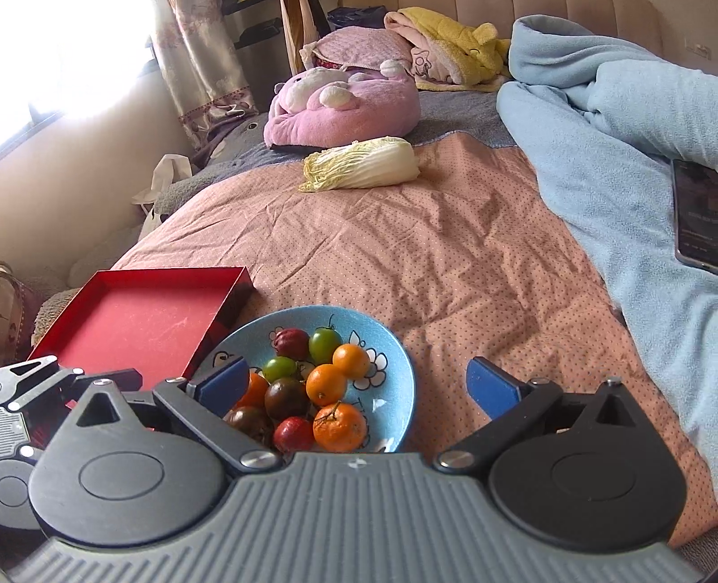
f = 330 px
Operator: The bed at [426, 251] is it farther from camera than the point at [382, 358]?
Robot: yes
